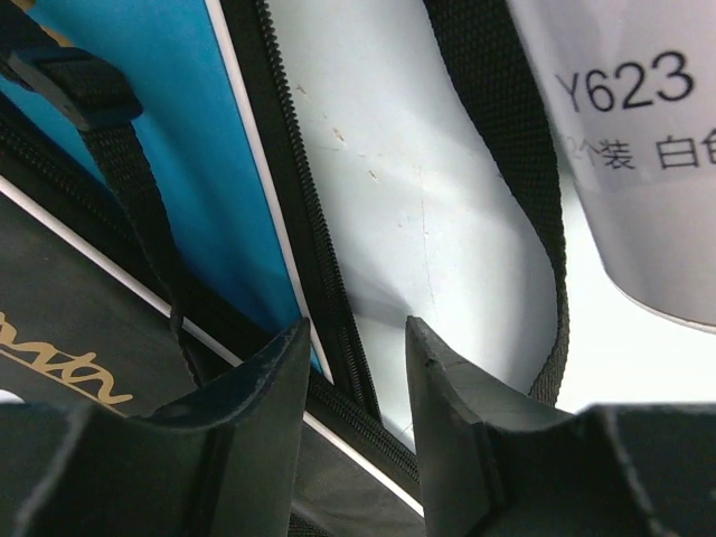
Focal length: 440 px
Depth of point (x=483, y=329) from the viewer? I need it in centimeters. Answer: 15.5 centimeters
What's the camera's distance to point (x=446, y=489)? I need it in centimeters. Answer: 8.3 centimeters
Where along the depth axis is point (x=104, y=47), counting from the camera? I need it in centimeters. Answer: 10.6 centimeters
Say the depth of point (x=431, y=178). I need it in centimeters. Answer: 12.6 centimeters
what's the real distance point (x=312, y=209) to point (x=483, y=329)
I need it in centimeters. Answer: 7.4 centimeters
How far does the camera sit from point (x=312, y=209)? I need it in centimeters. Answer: 12.7 centimeters
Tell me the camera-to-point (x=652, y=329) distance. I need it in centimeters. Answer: 14.5 centimeters
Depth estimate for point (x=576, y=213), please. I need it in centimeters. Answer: 12.6 centimeters
